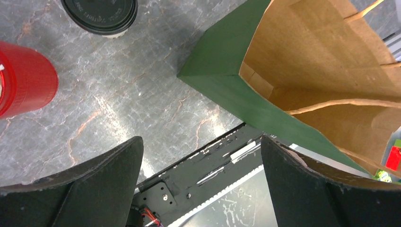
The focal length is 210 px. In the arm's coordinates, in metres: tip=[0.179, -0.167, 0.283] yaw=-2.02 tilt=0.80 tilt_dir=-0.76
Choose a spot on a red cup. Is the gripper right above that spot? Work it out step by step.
Red cup: pixel (23, 78)
Where the gripper would land: (160, 106)
Gap right in the picture ~ -0.172 m
Gap up in the picture ~ 0.050 m
Picture right, in the arm's axes = (cos(yaw), sin(yaw)) = (cos(-2.02), sin(-2.02)) = (-0.434, -0.901)
Picture up, in the arm's axes = (-sin(yaw), cos(yaw)) = (0.901, -0.434)
Move = gap right * picture right + gap up * picture up = -0.172 * (-0.434, -0.901) + 0.050 * (0.901, -0.434) = (0.120, 0.133) m
Target = tip + move = (0.179, -0.167) + (0.120, 0.133) = (0.299, -0.034) m
Distance to move = sqrt(0.120**2 + 0.133**2) = 0.179 m
Lined up (within 0.02 m)? 0.179 >= 0.02, so no
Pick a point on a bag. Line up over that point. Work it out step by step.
Bag: pixel (217, 56)
Where the gripper would land: (160, 106)
Gap right in the picture ~ 0.042 m
Gap up in the picture ~ 0.071 m
Picture right, in the arm's axes = (cos(yaw), sin(yaw)) = (cos(-2.02), sin(-2.02)) = (-0.434, -0.901)
Picture up, in the arm's axes = (-sin(yaw), cos(yaw)) = (0.901, -0.434)
Move = gap right * picture right + gap up * picture up = 0.042 * (-0.434, -0.901) + 0.071 * (0.901, -0.434) = (0.046, -0.069) m
Target = tip + move = (0.179, -0.167) + (0.046, -0.069) = (0.225, -0.236) m
Distance to move = sqrt(0.046**2 + (-0.069)**2) = 0.083 m
Already lined up (within 0.02 m)? 0.083 >= 0.02, so no
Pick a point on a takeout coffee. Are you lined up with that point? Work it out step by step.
Takeout coffee: pixel (100, 16)
Where the gripper would land: (160, 106)
Gap right in the picture ~ -0.083 m
Gap up in the picture ~ 0.126 m
Picture right, in the arm's axes = (cos(yaw), sin(yaw)) = (cos(-2.02), sin(-2.02)) = (-0.434, -0.901)
Picture up, in the arm's axes = (-sin(yaw), cos(yaw)) = (0.901, -0.434)
Move = gap right * picture right + gap up * picture up = -0.083 * (-0.434, -0.901) + 0.126 * (0.901, -0.434) = (0.150, 0.020) m
Target = tip + move = (0.179, -0.167) + (0.150, 0.020) = (0.329, -0.147) m
Distance to move = sqrt(0.150**2 + 0.020**2) = 0.151 m
Lined up (within 0.02 m)? 0.151 >= 0.02, so no
